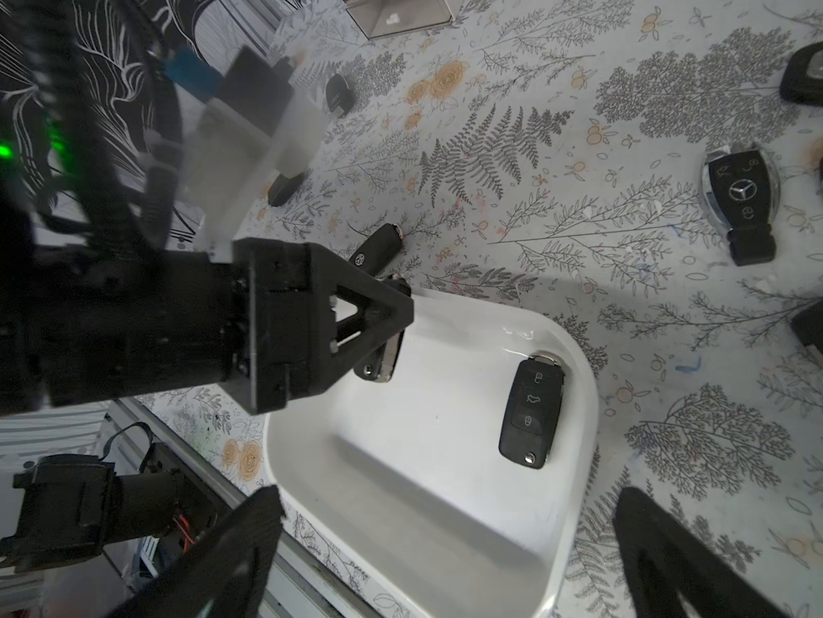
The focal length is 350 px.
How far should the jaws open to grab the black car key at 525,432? 3.4 centimetres
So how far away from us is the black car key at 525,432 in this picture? 22.6 centimetres
